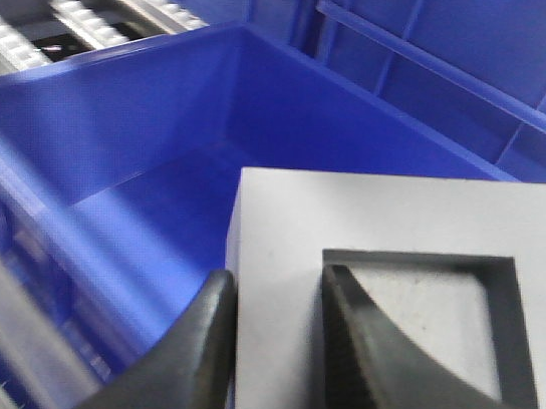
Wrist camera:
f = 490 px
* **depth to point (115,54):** 48.6 centimeters.
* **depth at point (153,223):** 57.5 centimeters.
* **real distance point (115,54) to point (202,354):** 46.5 centimeters.
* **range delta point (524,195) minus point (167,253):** -40.3 centimeters.
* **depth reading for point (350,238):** 12.4 centimeters.
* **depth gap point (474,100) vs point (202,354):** 54.9 centimeters.
